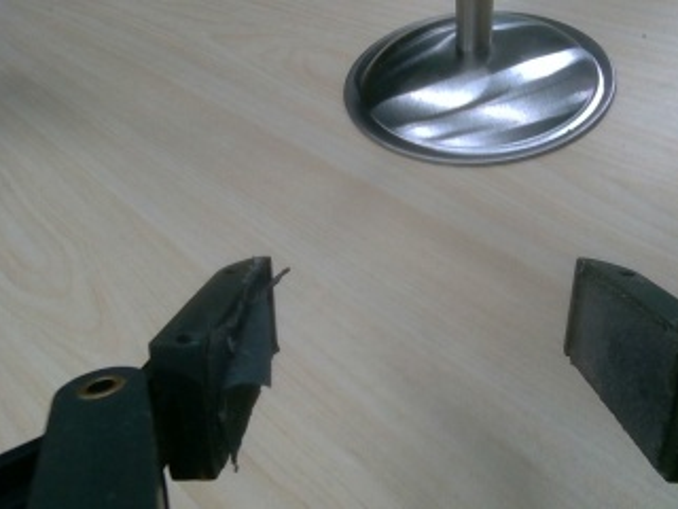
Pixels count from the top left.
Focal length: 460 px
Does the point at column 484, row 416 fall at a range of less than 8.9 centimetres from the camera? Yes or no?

No.

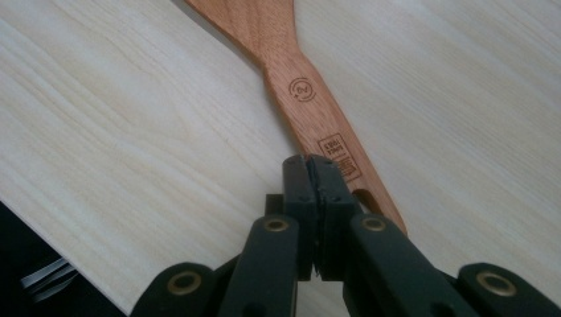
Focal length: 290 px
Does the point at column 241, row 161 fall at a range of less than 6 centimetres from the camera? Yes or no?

No.

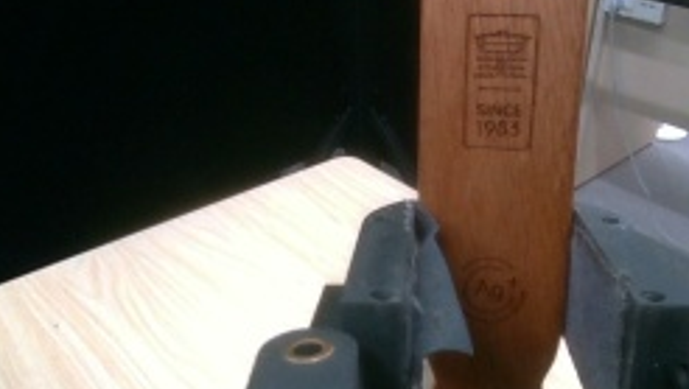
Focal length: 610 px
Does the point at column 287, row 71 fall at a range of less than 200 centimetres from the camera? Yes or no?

Yes.

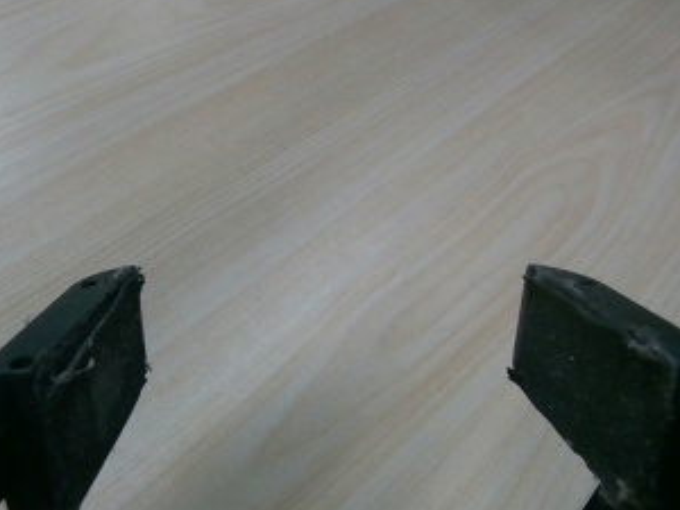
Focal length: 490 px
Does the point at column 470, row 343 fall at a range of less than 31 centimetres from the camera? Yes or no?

Yes.

